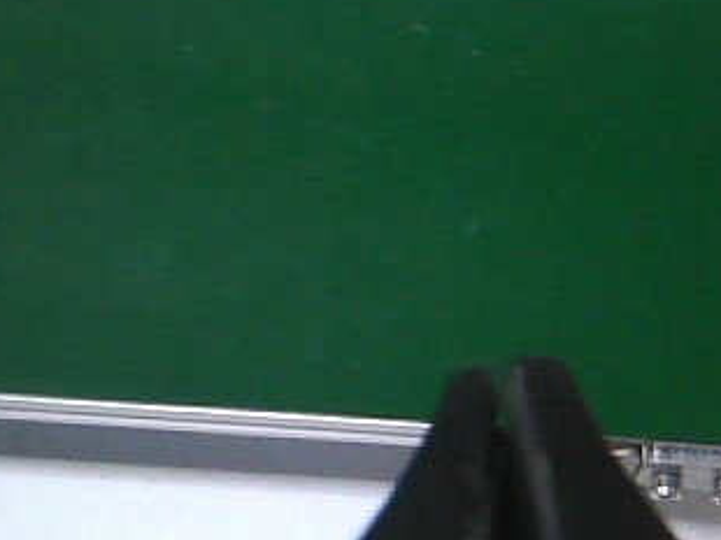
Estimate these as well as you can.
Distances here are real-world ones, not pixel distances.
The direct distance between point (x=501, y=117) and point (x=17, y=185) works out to twelve centimetres.
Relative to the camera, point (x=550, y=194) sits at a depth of twenty-nine centimetres.
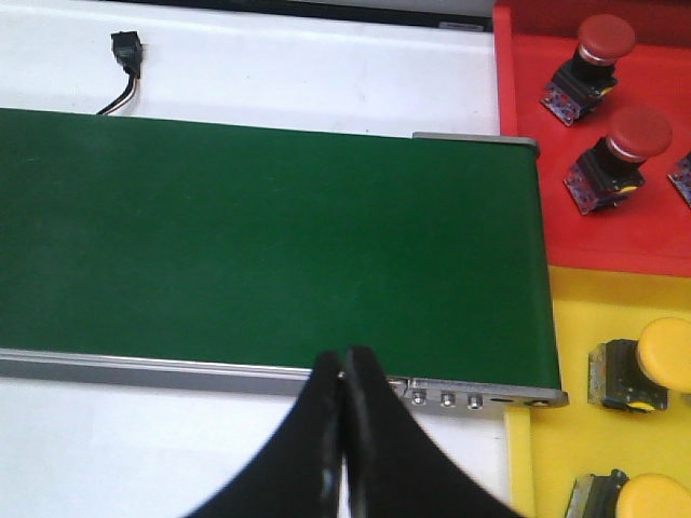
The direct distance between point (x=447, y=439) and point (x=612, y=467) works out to ten centimetres.
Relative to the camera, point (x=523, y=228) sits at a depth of thirty centimetres.
